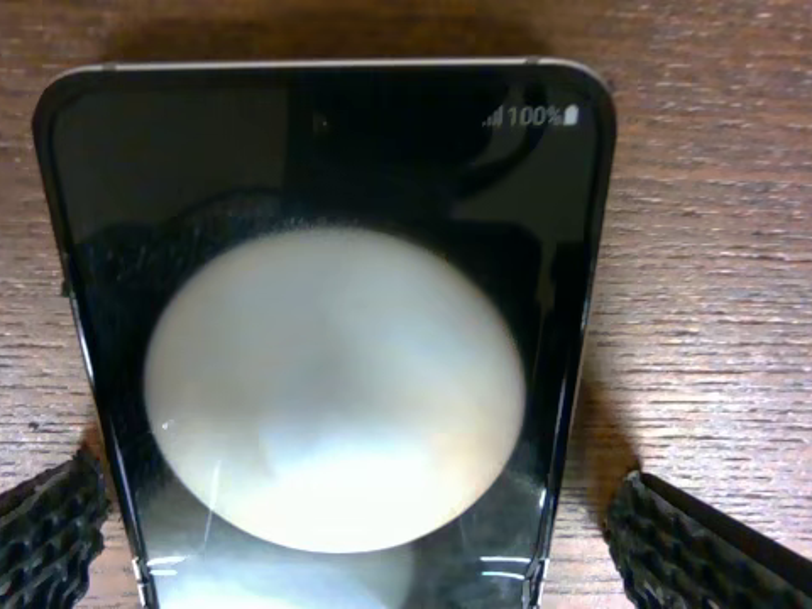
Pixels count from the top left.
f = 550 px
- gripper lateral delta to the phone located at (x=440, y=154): 1 centimetre to the right
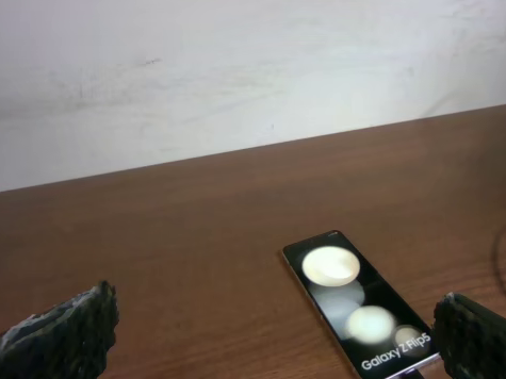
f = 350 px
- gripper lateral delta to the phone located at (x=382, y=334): 8 centimetres to the right
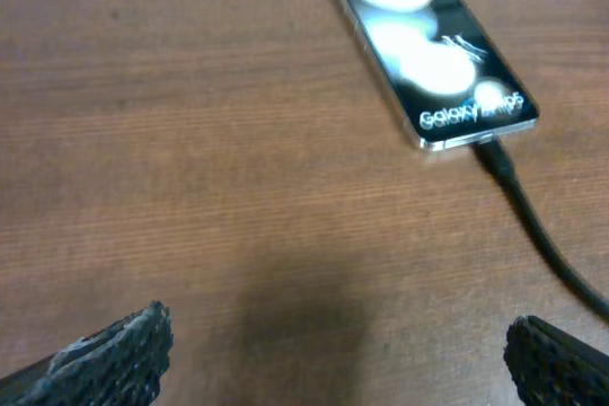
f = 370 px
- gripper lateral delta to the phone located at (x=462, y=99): 6 centimetres to the right
